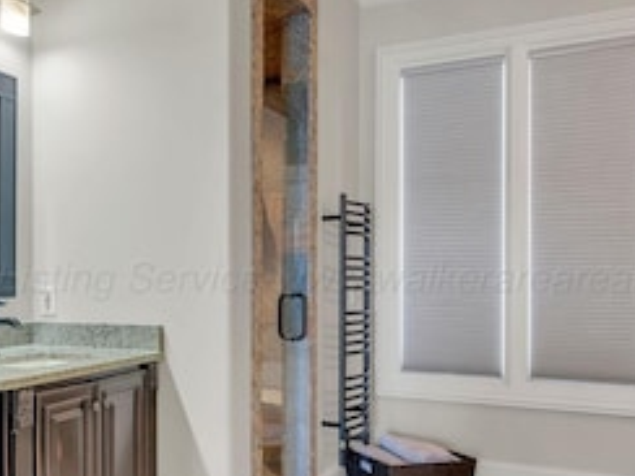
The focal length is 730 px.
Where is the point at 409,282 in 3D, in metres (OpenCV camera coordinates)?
(0.45, 0.25, 4.19)

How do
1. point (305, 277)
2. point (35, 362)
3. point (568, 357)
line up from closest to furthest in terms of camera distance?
point (35, 362) < point (305, 277) < point (568, 357)

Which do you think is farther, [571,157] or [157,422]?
[571,157]

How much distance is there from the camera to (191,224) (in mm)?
2606

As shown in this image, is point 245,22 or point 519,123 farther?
point 519,123

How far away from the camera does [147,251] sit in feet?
8.72

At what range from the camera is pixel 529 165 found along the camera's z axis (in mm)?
4066

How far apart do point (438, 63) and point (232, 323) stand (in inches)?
87.5

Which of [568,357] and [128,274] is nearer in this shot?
[128,274]

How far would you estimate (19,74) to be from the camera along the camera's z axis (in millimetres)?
2761

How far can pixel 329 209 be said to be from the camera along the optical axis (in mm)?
3714

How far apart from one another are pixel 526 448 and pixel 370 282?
1121 millimetres

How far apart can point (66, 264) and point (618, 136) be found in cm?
270

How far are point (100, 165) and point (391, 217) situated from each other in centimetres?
192

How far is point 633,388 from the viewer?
3.89 meters

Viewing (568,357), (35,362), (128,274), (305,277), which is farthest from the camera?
(568,357)

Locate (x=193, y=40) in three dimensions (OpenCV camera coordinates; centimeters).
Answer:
(-46, -71, 264)

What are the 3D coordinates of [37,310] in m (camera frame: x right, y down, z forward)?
(-1.12, 0.29, 2.75)

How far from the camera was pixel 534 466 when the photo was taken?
157 inches

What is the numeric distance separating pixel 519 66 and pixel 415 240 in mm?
993

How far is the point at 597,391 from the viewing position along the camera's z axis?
3926 mm

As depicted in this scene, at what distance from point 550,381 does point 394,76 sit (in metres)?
1.77

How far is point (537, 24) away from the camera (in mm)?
4091
